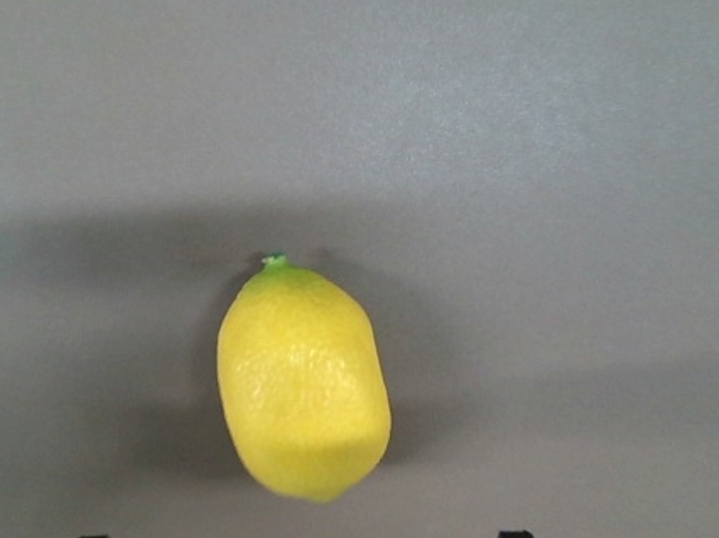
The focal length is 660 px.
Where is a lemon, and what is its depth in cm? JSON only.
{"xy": [304, 383], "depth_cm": 21.7}
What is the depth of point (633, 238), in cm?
26.2
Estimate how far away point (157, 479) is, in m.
0.282
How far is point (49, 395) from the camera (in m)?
0.274
